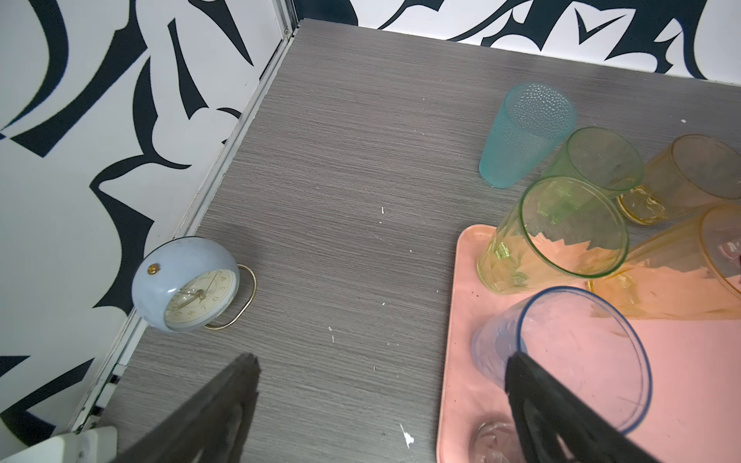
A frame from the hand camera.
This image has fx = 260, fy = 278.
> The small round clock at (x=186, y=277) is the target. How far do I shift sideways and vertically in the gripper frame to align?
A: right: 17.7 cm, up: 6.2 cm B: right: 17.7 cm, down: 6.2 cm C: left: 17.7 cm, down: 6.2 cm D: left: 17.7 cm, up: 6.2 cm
C
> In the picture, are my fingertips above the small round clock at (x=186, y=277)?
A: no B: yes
A
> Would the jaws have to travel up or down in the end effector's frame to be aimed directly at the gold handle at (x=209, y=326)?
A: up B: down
B
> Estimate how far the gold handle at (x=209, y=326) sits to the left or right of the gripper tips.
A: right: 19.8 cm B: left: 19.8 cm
B
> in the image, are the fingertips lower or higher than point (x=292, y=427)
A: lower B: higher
B
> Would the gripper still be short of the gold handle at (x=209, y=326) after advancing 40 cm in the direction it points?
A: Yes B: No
B
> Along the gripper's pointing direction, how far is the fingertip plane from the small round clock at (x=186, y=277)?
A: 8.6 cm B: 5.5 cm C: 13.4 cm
C
